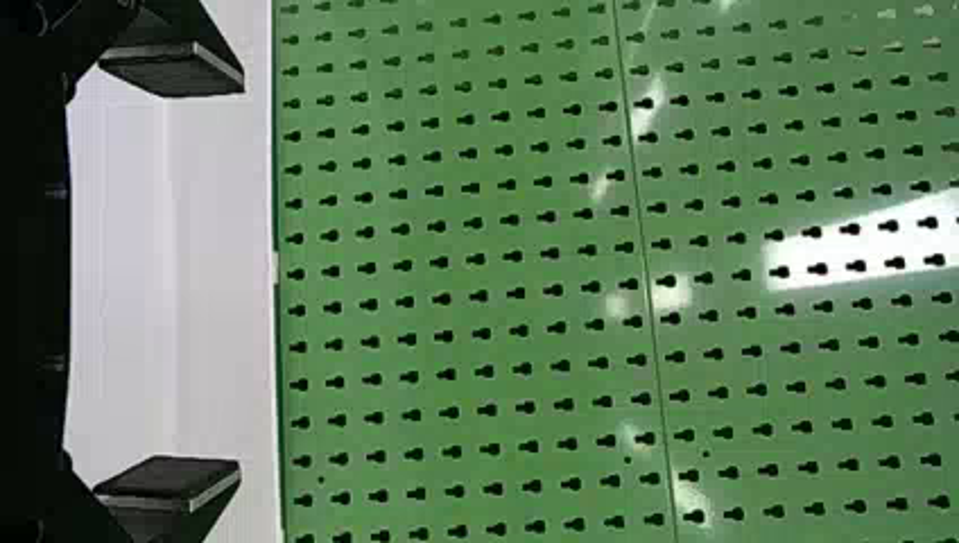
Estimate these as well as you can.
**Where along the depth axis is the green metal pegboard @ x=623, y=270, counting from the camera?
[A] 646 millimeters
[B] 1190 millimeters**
[A]

